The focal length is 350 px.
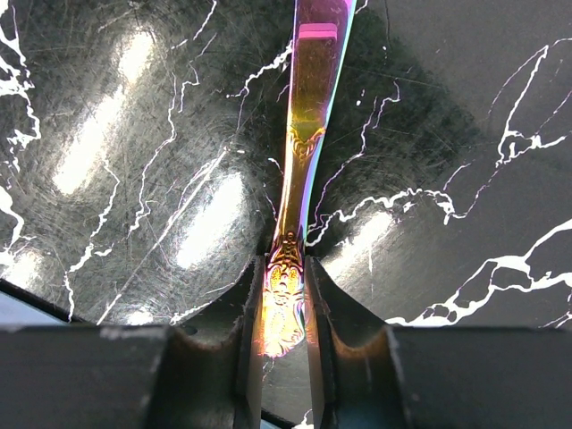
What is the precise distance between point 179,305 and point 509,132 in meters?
0.155

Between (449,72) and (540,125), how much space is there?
41mm

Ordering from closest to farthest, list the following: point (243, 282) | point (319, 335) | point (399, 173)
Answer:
point (319, 335), point (243, 282), point (399, 173)

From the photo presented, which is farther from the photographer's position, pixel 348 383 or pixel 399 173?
pixel 399 173

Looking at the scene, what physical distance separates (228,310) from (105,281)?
0.097m

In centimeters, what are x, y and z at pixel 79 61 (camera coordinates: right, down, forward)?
(-7.3, -5.5, 12.0)

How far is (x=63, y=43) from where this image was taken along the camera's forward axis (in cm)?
11.8

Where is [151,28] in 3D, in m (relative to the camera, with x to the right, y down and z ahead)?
(-0.046, -0.064, 0.116)

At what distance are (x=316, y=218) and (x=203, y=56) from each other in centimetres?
7.3

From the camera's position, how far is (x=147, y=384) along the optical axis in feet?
0.101

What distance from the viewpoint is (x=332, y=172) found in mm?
135

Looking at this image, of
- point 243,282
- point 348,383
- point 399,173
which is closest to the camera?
point 348,383

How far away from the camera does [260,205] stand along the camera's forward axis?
14.1cm

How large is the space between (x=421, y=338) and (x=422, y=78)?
11.2 centimetres

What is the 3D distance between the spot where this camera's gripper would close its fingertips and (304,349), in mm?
52

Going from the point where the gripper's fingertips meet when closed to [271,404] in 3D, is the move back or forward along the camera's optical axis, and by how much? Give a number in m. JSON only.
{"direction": "forward", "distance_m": 0.040}

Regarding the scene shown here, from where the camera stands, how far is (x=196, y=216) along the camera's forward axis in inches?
5.66

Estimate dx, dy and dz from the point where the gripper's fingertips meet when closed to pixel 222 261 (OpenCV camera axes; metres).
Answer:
(-0.027, -0.001, 0.003)

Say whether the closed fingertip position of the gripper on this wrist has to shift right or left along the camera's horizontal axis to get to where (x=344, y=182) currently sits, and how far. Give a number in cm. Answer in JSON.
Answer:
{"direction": "right", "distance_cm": 2.3}

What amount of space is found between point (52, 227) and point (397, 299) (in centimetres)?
15.4

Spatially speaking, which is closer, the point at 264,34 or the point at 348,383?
the point at 348,383

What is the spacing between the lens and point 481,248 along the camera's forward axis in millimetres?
148

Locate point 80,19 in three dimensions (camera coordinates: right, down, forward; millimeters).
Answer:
(-69, -66, 115)

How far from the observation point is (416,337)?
1.30 inches

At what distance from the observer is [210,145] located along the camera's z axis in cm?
13.2

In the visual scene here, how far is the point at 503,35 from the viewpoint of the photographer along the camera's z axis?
0.115 meters
